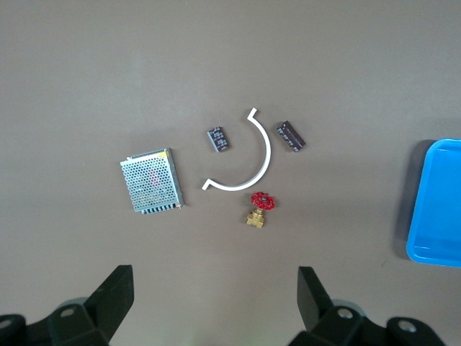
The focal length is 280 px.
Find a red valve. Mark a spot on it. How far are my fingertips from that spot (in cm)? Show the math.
Where the fingertips would meet: pixel (215, 281), depth ≈ 16.4 cm
Red valve: pixel (261, 200), depth ≈ 57.7 cm
Forward = object depth - fingertip depth = 57.7 - 16.4 = 41.3 cm
Right of the fingertips ≈ 7.0 cm
Down from the fingertips ≈ -1.3 cm
Straight-line distance = √(forward² + right² + down²) = √(41.3² + 7.0² + (-1.3)²) = 41.9 cm
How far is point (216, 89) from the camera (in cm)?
57.6
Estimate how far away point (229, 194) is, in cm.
61.3
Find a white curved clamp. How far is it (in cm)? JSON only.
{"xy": [253, 180], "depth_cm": 58.1}
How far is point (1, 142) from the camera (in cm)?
61.4
